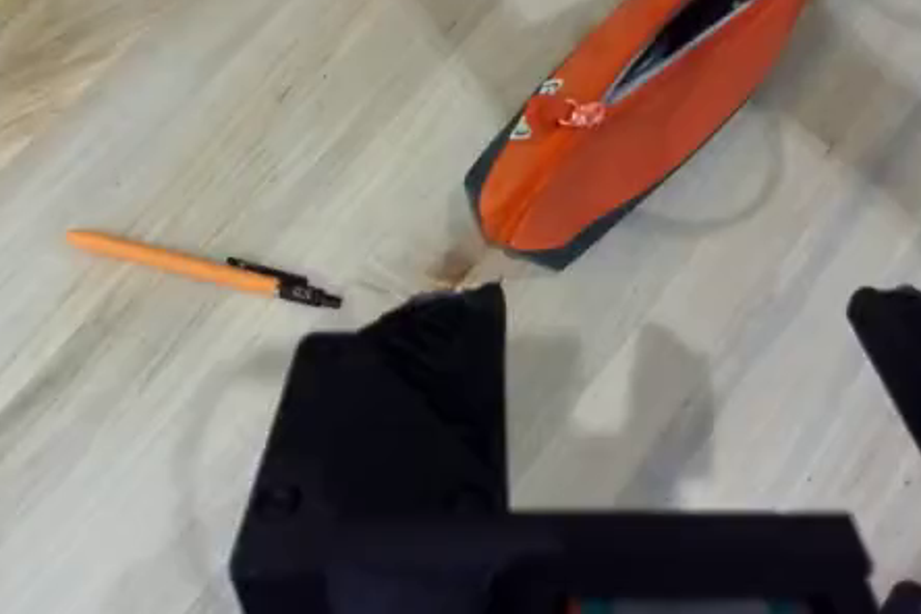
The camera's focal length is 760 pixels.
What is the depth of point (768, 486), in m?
0.413
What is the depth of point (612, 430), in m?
0.410
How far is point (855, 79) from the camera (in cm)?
46.9
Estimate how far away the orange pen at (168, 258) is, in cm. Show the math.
Physical span ≈ 14.4 cm
Edges: (68, 236), (341, 297)
Span in pixels = sqrt((341 - 68)^2 + (297 - 236)^2) = 280 px
Distance = focal length * physical span / span in pixels = 760 * 14.4 / 280 = 39.1 cm
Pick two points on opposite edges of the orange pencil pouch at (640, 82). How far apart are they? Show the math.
Physical span ≈ 8.3 cm
Edges: (594, 30), (698, 147)
Span in pixels = sqrt((698 - 594)^2 + (147 - 30)^2) = 157 px
